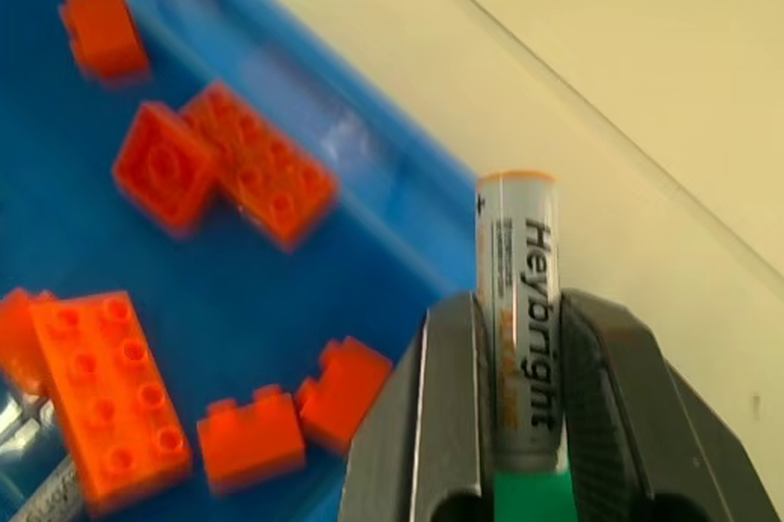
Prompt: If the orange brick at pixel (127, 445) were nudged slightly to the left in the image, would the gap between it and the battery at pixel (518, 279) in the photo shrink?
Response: no

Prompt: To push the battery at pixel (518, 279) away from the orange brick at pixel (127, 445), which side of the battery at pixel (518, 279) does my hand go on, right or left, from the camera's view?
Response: left

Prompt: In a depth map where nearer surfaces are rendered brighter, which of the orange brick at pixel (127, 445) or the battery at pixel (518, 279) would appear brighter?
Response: the battery

